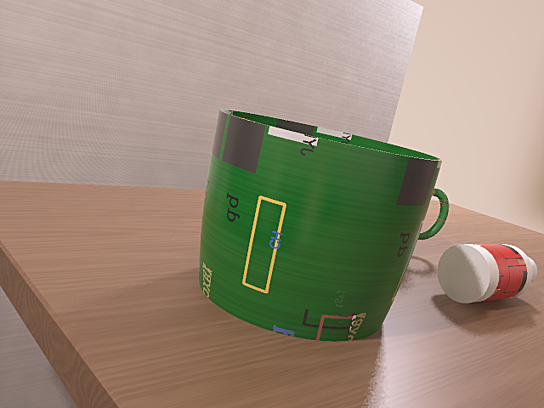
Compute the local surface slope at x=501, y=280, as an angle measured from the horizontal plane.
81 deg
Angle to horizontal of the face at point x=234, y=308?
81 deg
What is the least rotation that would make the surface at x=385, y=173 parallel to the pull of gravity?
0 deg
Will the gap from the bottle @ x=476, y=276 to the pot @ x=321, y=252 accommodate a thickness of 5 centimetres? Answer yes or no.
Yes
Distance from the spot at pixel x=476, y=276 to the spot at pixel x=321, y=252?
21 centimetres
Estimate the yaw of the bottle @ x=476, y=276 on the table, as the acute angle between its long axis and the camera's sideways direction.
35 deg
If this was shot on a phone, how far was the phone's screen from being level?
78 deg
